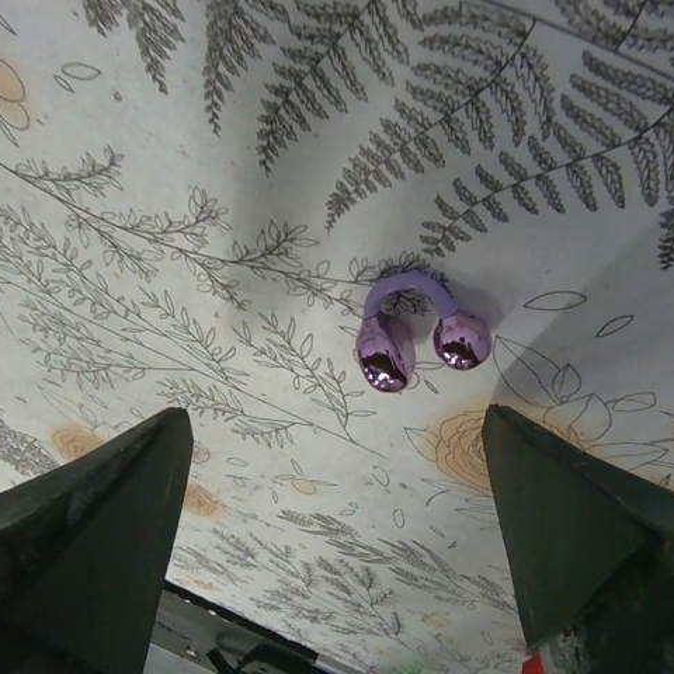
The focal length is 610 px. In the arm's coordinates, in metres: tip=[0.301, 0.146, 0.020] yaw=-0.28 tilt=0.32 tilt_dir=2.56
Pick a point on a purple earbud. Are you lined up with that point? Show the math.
Purple earbud: at (385, 351)
Going straight down, the gripper lands at: (357, 366)
Error right in the image ≈ 0.010 m
Error up in the image ≈ 0.020 m
Image right, in the arm's axes = (cos(yaw), sin(yaw)) = (cos(-0.28), sin(-0.28)) = (0.961, -0.276)
Image up, in the arm's axes = (-sin(yaw), cos(yaw)) = (0.276, 0.961)
Move = error right × image right + error up × image up = 0.010 × (0.961, -0.276) + 0.020 × (0.276, 0.961) = (0.015, 0.016) m
Goal = tip + move = (0.301, 0.146) + (0.015, 0.016) = (0.316, 0.162) m
Distance to move = √(0.015² + 0.016²) = 0.022 m
Lined up (within 0.02 m)? 0.022 ≥ 0.02, so no
